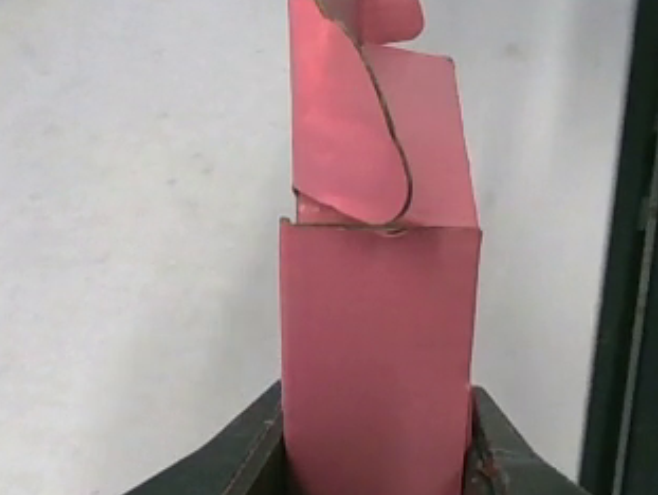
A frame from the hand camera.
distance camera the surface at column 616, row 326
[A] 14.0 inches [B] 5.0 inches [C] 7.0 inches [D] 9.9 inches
A
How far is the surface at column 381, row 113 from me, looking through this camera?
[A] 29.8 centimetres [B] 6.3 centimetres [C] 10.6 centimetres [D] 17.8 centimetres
C
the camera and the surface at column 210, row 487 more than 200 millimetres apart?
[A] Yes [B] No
B
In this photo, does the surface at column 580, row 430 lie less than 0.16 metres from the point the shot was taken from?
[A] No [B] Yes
A
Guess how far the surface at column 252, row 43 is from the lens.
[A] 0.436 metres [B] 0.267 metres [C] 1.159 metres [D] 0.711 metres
A
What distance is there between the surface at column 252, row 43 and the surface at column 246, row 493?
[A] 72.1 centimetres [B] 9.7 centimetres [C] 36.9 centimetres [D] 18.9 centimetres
C
